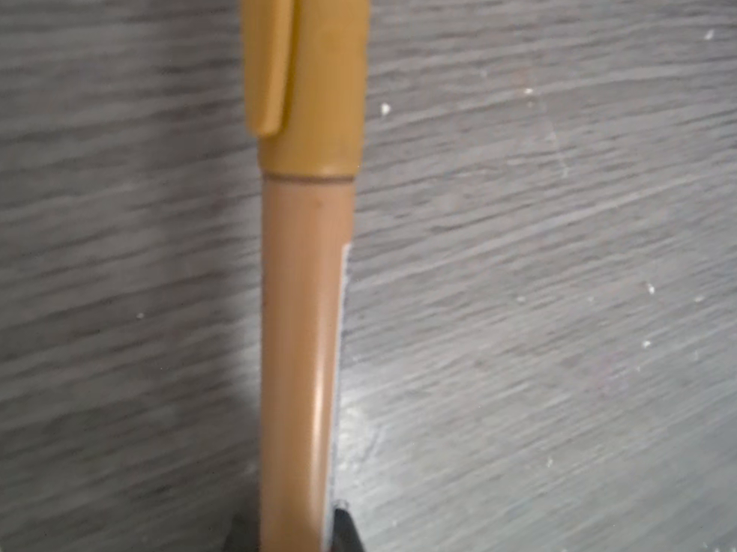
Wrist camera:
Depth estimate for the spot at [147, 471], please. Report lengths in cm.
8.3 cm.

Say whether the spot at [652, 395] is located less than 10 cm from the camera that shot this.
No.

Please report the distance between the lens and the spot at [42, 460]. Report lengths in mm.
73 mm.

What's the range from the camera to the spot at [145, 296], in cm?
7.5 cm.

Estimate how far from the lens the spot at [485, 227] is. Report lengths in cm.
10.9 cm.

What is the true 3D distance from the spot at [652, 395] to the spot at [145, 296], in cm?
14.0 cm.

